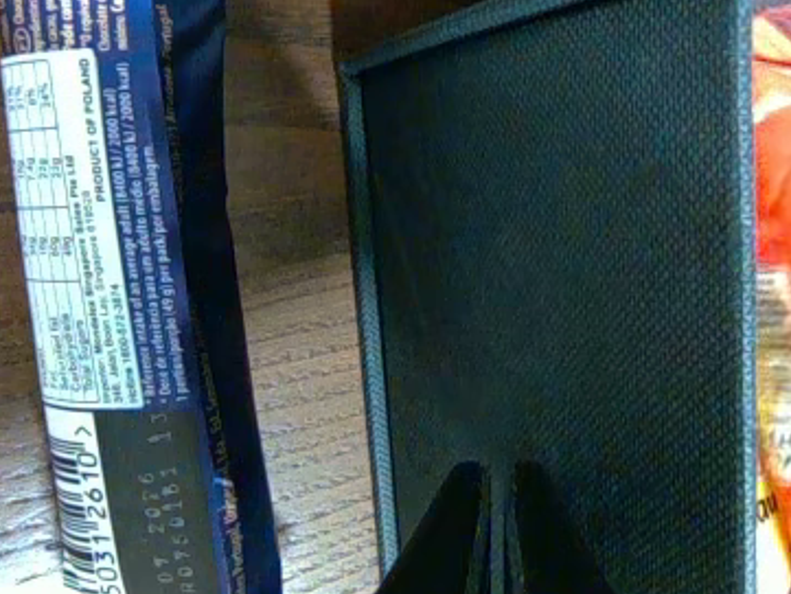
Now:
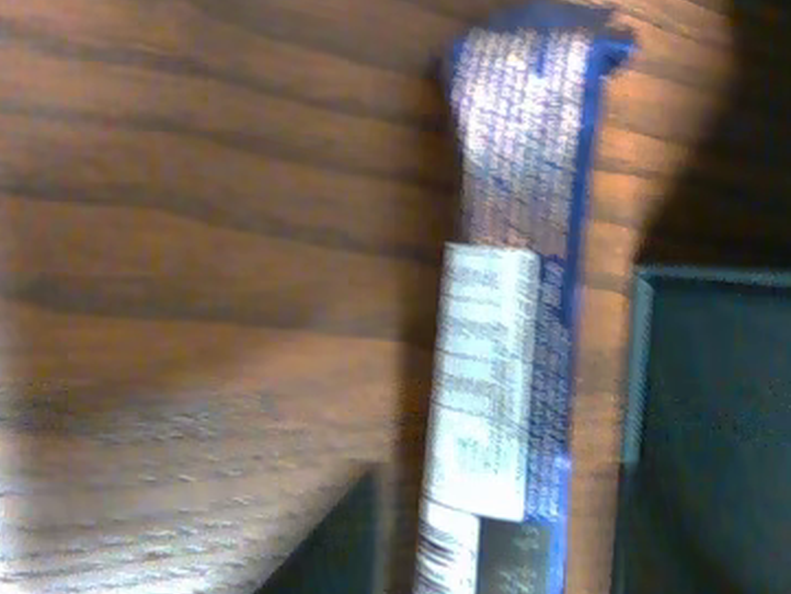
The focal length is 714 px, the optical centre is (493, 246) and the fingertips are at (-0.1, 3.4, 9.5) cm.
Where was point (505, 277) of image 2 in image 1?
[57, 89]
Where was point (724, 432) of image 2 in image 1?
[442, 242]
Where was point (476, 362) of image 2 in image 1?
[51, 213]
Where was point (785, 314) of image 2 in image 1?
[471, 68]
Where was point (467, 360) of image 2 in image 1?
[41, 212]
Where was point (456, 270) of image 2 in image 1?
[8, 93]
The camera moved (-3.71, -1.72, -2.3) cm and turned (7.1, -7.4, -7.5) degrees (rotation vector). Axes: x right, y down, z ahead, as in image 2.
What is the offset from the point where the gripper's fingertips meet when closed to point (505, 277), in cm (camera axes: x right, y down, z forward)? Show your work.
Match in image 1: (57, 89)
Lens distortion: small
With the camera's turn undone = (57, 89) rotated by (-7.1, 7.4, 7.5) degrees = (199, 142)
Parallax in x = 199 − 505 = -306 px
Pixels from centre = 199 − 493 = -294 px
Depth = (focal length × move right − pixels from centre × move ahead) ÷ parallax = (714 × (-3.71) − (-294) × (-2.3)) ÷ (-306) = (-2648.94 − 676.2) ÷ (-306) = -3325.14 ÷ (-306) = 10.9 cm
Right of the camera = (x − centre x) × depth ÷ focal length = (505 − 493) × 10.9 ÷ 714 = 0.2 cm
Down from the camera = (y − centre y) × depth ÷ focal length = (277 − 246) × 10.9 ÷ 714 = 0.5 cm
From the fingertips = (right, down, depth) − fingertips = (0.2, 0.5, 10.9) − (-0.1, 3.4, 9.5) = (0.3, -2.9, 1.4) cm
Would closing now pinch that exact spot? no
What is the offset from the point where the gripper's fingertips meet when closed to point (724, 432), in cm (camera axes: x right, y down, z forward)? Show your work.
Match in image 1: (442, 242)
Lens distortion: small
With the camera's turn undone = (442, 242) rotated by (-7.1, 7.4, 7.5) degrees = (529, 330)
Parallax in x = 529 − 724 = -195 px
Pixels from centre = 529 − 493 = 36 px
Depth = (focal length × move right − pixels from centre × move ahead) ÷ parallax = (714 × (-3.71) − 36 × (-2.3)) ÷ (-195) = (-2648.94 − (-82.8)) ÷ (-195) = -2566.14 ÷ (-195) = 13.2 cm
Right of the camera = (x − centre x) × depth ÷ focal length = (724 − 493) × 13.2 ÷ 714 = 4.3 cm
Down from the camera = (y − centre y) × depth ÷ focal length = (432 − 246) × 13.2 ÷ 714 = 3.4 cm
From the fingertips = (right, down, depth) − fingertips = (4.3, 3.4, 13.2) − (-0.1, 3.4, 9.5) = (4.4, 0.0, 3.7) cm
Would closing now pinch that exact spot? no
